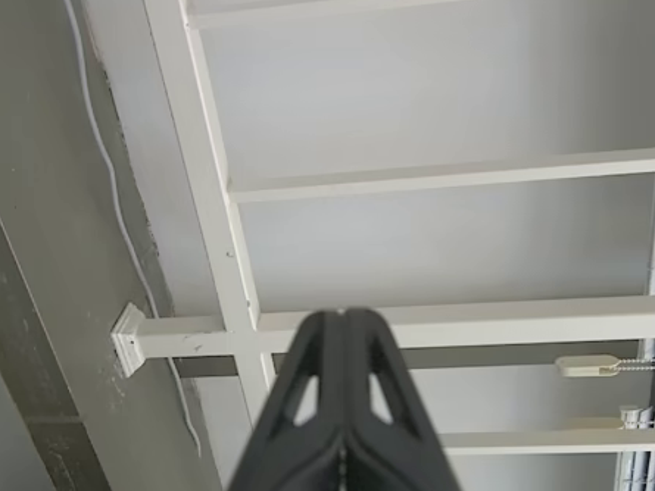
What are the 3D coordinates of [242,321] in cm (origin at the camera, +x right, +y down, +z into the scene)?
(-10.4, 9.3, 87.3)

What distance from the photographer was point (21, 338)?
74.5cm

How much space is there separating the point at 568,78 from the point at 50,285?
0.685m

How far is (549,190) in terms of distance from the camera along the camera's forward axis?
1023 millimetres

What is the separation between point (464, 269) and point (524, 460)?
1.079ft

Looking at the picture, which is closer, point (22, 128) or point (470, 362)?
point (22, 128)

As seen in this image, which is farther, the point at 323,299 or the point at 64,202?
the point at 323,299

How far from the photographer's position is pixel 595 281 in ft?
3.603

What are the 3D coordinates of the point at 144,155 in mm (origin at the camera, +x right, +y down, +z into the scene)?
(-256, -126, 1014)

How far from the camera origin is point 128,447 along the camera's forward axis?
906 mm

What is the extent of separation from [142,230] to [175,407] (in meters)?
0.282

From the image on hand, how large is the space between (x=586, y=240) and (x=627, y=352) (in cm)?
17.9

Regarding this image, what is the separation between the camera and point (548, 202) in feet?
3.392

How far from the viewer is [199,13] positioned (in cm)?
70.8

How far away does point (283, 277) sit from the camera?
1136 millimetres

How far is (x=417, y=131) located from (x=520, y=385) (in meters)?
0.423

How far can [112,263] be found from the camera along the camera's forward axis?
2.965ft

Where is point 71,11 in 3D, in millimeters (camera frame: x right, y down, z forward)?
(-272, -249, 775)

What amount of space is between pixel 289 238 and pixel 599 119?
46.5 centimetres

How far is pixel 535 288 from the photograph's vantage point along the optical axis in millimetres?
1115
